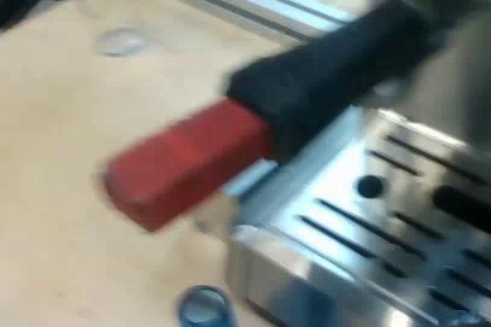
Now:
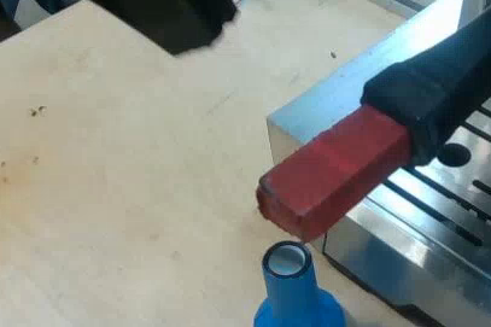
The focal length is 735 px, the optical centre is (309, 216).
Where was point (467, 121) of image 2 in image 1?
[382, 151]
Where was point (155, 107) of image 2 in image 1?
[56, 157]
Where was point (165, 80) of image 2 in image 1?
[67, 128]
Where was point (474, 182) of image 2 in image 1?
[395, 213]
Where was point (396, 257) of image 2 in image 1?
[318, 296]
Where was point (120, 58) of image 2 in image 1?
[17, 107]
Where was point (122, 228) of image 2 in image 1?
[23, 287]
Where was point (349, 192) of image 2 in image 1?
moved
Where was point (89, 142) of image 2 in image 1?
out of view
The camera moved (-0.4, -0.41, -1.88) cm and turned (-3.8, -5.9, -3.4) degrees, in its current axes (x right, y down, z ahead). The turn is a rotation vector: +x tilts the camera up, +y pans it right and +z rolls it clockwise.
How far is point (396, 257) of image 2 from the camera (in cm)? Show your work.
Same point in image 1: (318, 296)
Lens distortion: small
With the camera's turn undone = (318, 296) rotated by (3.8, 5.9, 3.4) degrees = (390, 250)
Shift in y = 250 - 257 = -7 px, too small to triangulate
Depth by eye ~ 38.0 cm
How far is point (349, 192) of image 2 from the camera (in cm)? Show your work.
Same point in image 1: it moved, so can't triangulate
Depth by eye ~ 21.9 cm
